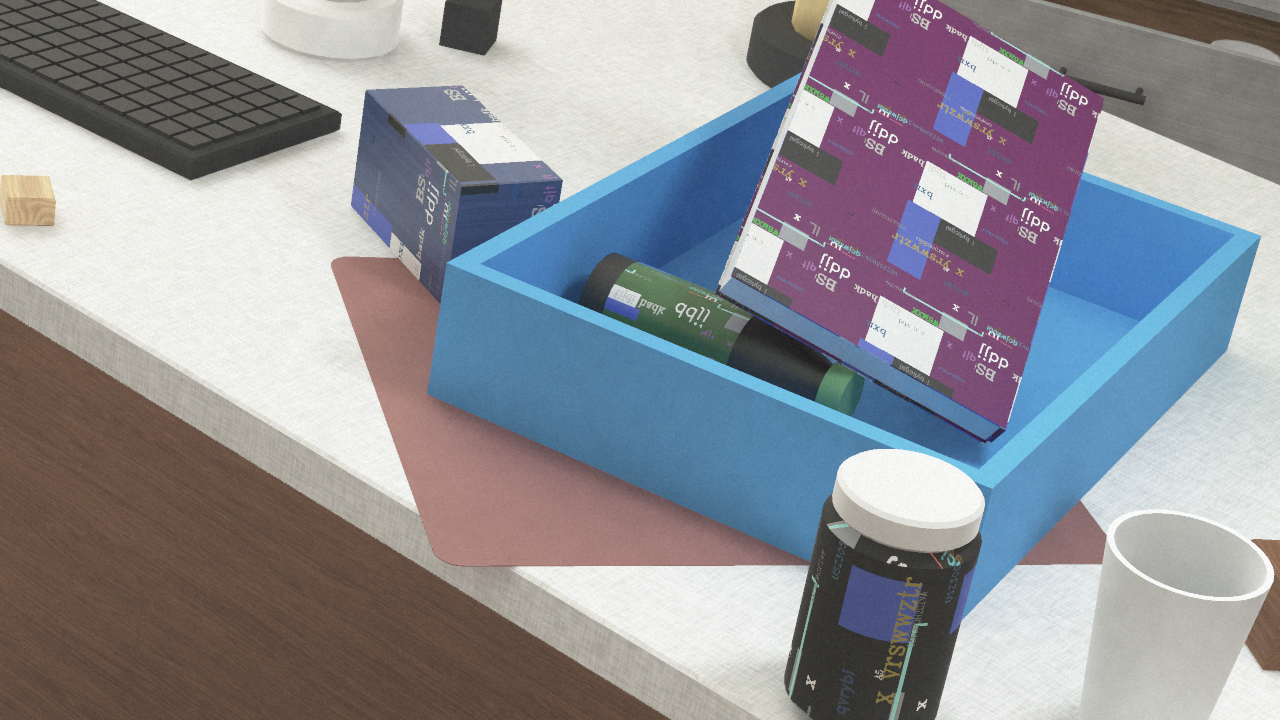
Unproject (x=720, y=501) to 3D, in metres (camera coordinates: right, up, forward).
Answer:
(0.039, -0.068, 1.297)

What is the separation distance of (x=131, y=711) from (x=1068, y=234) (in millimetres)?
1117

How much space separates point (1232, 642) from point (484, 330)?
408 mm

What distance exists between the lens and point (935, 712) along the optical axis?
3.826 ft

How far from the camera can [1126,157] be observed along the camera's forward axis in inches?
71.95

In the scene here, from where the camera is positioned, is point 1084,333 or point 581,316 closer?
point 581,316

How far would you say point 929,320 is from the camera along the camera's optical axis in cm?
138.3

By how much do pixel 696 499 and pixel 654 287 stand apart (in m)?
0.15

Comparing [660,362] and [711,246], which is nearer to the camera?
[660,362]

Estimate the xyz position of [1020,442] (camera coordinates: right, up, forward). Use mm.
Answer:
(179, -39, 1264)

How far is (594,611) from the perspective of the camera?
121.3 cm

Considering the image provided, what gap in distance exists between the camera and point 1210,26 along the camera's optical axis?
326.6cm

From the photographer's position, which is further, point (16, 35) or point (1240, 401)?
point (16, 35)

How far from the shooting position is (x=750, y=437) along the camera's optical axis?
1.28m

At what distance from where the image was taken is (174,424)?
2.82 meters

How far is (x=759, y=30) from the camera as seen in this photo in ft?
6.02

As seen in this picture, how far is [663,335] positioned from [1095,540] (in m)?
0.24
